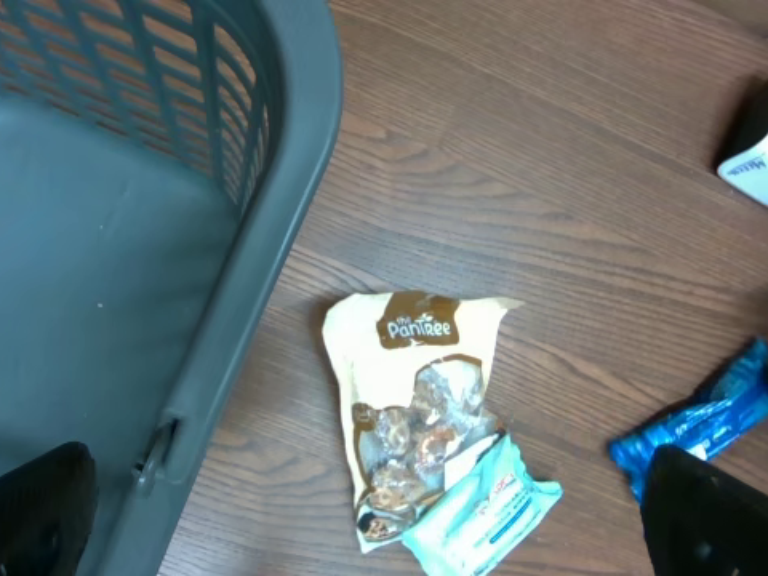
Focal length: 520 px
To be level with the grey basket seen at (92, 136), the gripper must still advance 329 mm.
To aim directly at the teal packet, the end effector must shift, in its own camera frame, down.
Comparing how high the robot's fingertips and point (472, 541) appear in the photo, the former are higher.
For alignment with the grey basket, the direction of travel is left.
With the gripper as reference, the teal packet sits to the right.
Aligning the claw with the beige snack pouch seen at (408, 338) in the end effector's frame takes 35 mm to the right and 138 mm down.
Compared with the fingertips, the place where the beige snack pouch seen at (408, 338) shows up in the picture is higher.
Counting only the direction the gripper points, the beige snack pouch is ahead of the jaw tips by 273 mm.
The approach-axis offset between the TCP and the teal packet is 221 mm.
